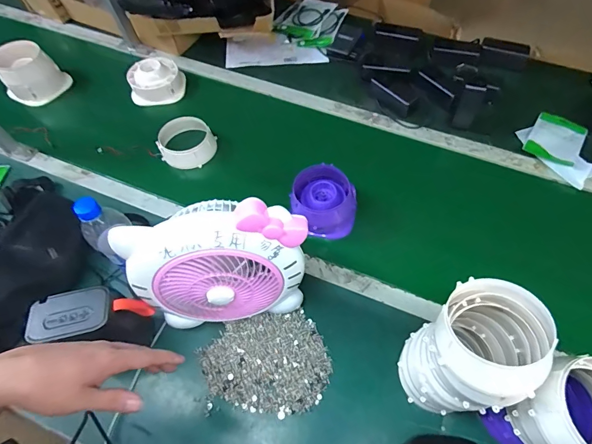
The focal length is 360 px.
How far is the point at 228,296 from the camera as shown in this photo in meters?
0.553

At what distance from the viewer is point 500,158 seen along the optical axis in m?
0.818

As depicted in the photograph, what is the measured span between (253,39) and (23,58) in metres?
0.548

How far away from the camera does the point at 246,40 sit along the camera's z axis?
39.85 inches

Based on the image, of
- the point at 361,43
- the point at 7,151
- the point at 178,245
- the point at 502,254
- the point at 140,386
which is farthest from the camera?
the point at 361,43

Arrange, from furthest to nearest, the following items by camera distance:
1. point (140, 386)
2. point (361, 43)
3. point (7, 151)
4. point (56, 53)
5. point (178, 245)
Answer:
1. point (56, 53)
2. point (361, 43)
3. point (7, 151)
4. point (140, 386)
5. point (178, 245)

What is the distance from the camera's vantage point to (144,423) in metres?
0.605

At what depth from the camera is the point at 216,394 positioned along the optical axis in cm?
60.9

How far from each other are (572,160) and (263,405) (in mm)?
830

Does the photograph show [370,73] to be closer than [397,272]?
No

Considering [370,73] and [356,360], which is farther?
[370,73]

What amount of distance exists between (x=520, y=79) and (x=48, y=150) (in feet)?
3.924

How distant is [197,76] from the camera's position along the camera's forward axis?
3.406 ft

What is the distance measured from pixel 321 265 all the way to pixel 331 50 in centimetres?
65.0

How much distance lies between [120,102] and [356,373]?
89.4 cm

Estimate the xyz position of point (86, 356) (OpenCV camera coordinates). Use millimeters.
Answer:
(-195, 127, 363)

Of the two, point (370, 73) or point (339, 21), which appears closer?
point (370, 73)

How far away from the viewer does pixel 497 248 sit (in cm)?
76.2

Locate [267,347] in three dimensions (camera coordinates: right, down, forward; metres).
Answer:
(-0.046, 0.216, 0.633)

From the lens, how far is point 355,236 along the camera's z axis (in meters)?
0.861

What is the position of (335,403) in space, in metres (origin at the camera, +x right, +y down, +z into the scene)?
(0.068, 0.303, 0.602)

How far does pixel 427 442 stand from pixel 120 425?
0.478 m

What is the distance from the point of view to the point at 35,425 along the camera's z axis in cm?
59.4
